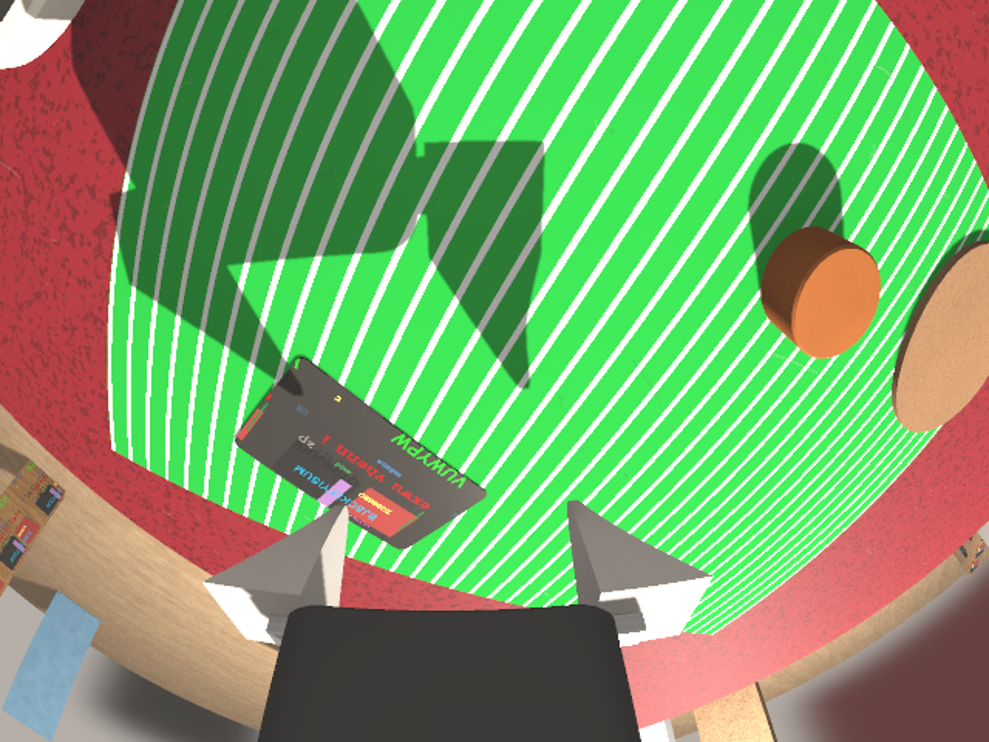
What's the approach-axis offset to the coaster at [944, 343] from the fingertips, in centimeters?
Looks like 1.8 cm.
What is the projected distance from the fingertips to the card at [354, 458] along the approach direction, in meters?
Looks like 0.024 m.
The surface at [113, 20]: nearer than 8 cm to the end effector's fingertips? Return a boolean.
false
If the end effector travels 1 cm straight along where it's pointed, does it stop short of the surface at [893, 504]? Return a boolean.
true
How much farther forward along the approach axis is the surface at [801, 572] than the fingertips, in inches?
Estimated 1.0 in.
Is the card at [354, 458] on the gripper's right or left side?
Hmm, left.
